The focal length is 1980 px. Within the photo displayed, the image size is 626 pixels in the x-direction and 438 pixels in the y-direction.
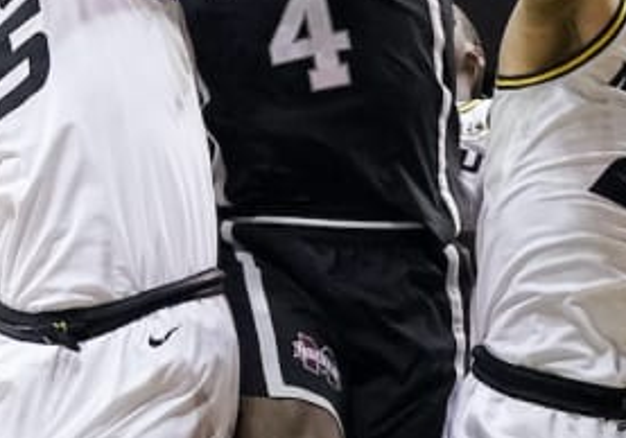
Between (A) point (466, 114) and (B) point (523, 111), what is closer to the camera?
(B) point (523, 111)

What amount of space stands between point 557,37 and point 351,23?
0.45m

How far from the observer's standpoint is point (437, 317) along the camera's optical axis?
4.15 meters

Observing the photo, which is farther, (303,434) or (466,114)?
(466,114)

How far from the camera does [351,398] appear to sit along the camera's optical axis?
13.1ft

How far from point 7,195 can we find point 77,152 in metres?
0.19

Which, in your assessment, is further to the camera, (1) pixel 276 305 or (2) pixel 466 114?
(2) pixel 466 114

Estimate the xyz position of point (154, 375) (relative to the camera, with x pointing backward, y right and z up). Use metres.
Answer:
(-3.59, -0.28, -0.28)

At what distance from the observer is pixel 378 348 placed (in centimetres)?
402

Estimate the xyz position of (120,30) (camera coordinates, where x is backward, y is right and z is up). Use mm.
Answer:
(-3771, -366, 360)

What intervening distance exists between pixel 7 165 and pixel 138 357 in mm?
483

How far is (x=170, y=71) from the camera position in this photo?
3784mm

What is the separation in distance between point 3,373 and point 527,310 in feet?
3.59

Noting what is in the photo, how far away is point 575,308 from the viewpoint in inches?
161

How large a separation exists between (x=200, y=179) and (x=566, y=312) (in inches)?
33.4

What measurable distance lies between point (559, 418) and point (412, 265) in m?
0.43

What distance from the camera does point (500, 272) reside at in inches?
164

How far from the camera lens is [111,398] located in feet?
11.7

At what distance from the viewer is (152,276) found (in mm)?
3680

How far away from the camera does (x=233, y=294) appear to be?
3980mm

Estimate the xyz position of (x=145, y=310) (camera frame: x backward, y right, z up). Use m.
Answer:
(-3.65, -0.31, -0.17)
